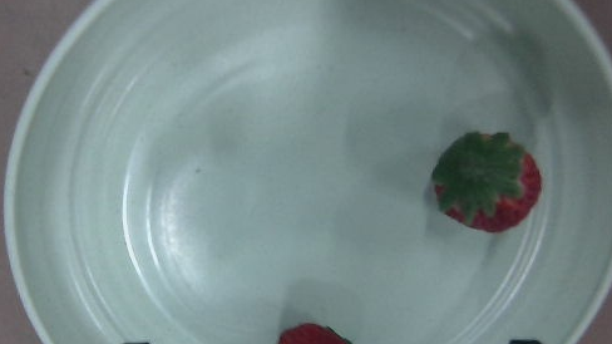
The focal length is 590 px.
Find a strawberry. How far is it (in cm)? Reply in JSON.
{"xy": [485, 177], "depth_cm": 17.5}
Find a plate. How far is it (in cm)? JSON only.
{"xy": [235, 129], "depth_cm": 18.8}
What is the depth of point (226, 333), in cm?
22.2
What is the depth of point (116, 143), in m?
0.183
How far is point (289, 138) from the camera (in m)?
0.191
